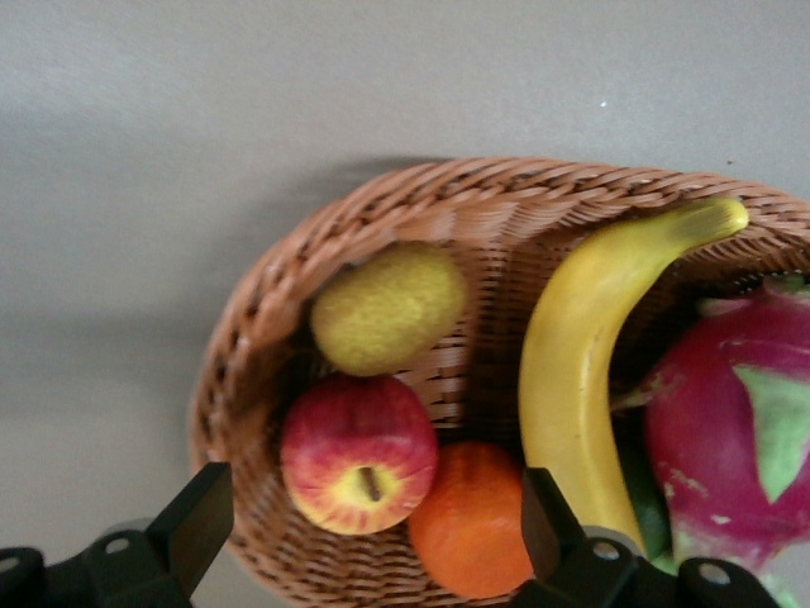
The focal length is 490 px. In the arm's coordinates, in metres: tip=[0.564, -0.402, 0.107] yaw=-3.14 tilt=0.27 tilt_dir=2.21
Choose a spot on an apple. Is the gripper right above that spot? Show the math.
Apple: at (358, 436)
Spot straight below the gripper: (368, 436)
Offset right in the image ≈ -0.004 m
Offset up in the image ≈ 0.000 m
Image right, in the arm's axes = (cos(yaw), sin(yaw)) = (cos(-3.14), sin(-3.14)) = (-1.000, -0.002)
Image up, in the arm's axes = (-sin(yaw), cos(yaw)) = (0.002, -1.000)
Move = offset right × image right + offset up × image up = -0.004 × (-1.000, -0.002) + 0.000 × (0.002, -1.000) = (0.004, 0.000) m
Target = tip + move = (0.564, -0.402) + (0.004, 0.000) = (0.568, -0.402) m
Distance to move = √(0.004² + 0.000²) = 0.004 m
Lined up (within 0.02 m)? 0.004 < 0.02, so yes
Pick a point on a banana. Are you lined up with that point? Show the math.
Banana: at (589, 297)
Spot straight below the gripper: (368, 436)
Offset right in the image ≈ 0.097 m
Offset up in the image ≈ 0.049 m
Image right, in the arm's axes = (cos(yaw), sin(yaw)) = (cos(-3.14), sin(-3.14)) = (-1.000, -0.002)
Image up, in the arm's axes = (-sin(yaw), cos(yaw)) = (0.002, -1.000)
Move = offset right × image right + offset up × image up = 0.097 × (-1.000, -0.002) + 0.049 × (0.002, -1.000) = (-0.097, -0.049) m
Target = tip + move = (0.564, -0.402) + (-0.097, -0.049) = (0.467, -0.451) m
Distance to move = √((-0.097)² + (-0.049)²) = 0.109 m
Lined up (within 0.02 m)? 0.109 ≥ 0.02, so no
